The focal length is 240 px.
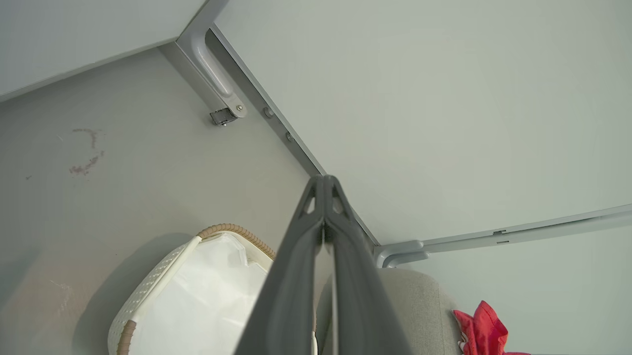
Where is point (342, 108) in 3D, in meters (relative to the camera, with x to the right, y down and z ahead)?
(0.066, -0.159, 0.631)

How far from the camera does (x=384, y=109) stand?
1.982ft

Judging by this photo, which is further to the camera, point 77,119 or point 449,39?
point 449,39

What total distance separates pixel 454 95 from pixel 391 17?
0.221 metres

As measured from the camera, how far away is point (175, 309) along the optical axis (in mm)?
356

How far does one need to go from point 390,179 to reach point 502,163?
0.937ft

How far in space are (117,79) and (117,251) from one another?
32.1 cm

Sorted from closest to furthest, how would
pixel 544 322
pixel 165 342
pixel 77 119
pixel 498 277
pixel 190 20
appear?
pixel 165 342 → pixel 77 119 → pixel 190 20 → pixel 498 277 → pixel 544 322

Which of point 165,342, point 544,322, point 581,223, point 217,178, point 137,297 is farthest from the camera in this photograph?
point 544,322

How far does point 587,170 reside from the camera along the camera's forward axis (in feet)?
1.813

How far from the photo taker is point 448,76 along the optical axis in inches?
20.33

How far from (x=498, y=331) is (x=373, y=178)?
45.8 centimetres

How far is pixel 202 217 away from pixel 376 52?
1.694ft

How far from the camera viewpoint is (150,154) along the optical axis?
17.86 inches

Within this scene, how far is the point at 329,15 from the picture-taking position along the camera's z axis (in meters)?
0.506

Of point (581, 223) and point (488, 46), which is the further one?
point (581, 223)

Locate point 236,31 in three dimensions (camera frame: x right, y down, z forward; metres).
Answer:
(-0.196, -0.334, 0.578)

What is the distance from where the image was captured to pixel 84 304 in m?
0.317

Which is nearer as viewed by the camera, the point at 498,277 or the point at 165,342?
the point at 165,342

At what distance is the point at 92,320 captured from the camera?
318 millimetres

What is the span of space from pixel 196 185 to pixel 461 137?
63.1cm

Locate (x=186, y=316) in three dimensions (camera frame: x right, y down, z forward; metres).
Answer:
(-0.206, 0.234, 0.368)

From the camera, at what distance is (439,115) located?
0.575 meters
